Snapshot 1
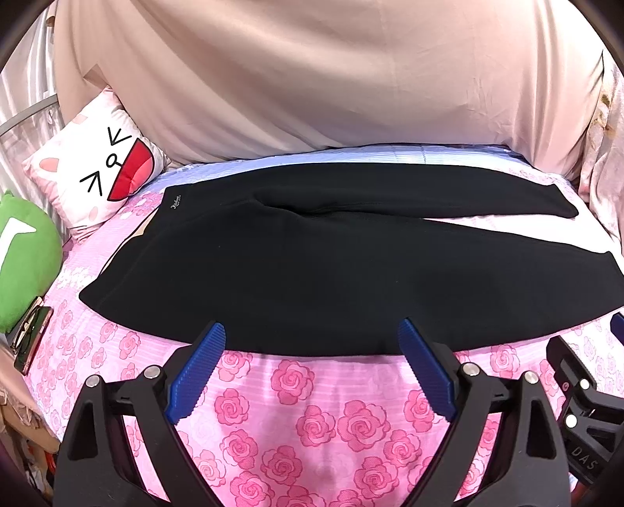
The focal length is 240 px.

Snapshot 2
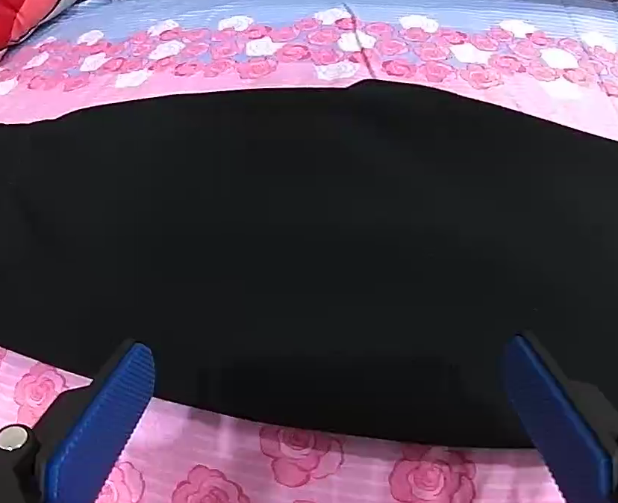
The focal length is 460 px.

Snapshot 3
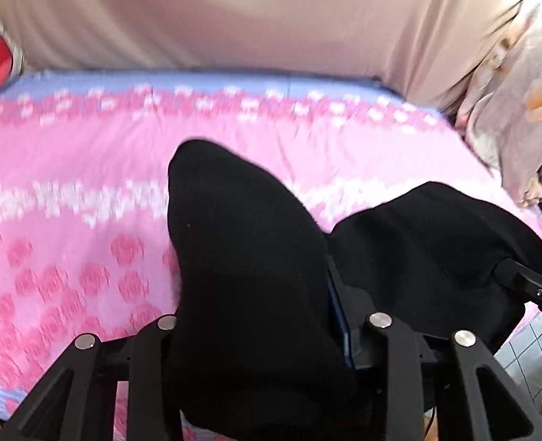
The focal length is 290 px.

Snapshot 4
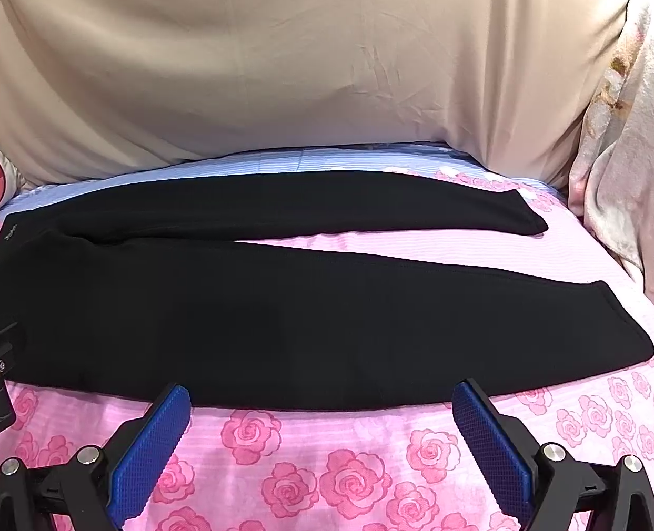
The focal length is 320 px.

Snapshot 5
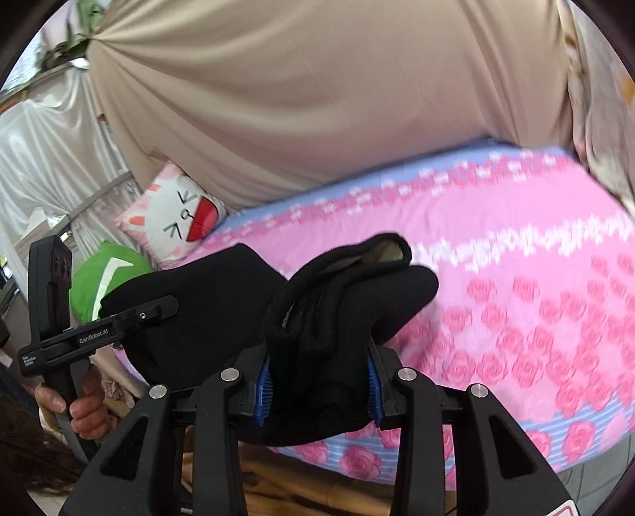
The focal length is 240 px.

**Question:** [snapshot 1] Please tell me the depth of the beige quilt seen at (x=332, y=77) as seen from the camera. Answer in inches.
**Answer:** 13.3 inches.

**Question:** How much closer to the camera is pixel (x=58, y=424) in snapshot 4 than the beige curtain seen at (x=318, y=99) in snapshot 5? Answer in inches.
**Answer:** 11.9 inches.

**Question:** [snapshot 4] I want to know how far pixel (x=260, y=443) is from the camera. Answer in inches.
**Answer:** 6.3 inches.

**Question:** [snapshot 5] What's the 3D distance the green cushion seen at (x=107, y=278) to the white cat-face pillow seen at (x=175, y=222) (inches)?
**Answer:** 13.0 inches.

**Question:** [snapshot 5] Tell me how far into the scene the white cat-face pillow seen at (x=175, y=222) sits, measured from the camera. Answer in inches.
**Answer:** 30.9 inches.

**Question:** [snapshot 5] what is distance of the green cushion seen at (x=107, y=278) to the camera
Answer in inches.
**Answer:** 23.6 inches.

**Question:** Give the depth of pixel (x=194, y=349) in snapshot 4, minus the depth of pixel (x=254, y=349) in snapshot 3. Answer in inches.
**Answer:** 5.4 inches.

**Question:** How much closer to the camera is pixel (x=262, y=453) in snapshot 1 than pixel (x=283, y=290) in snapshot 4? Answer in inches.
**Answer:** 5.1 inches.

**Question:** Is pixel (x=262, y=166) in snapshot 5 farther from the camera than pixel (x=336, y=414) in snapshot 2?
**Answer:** Yes.

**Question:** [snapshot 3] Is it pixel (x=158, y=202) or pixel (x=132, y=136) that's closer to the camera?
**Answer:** Pixel (x=158, y=202).

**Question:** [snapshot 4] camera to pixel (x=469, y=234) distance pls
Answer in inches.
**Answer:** 14.4 inches.

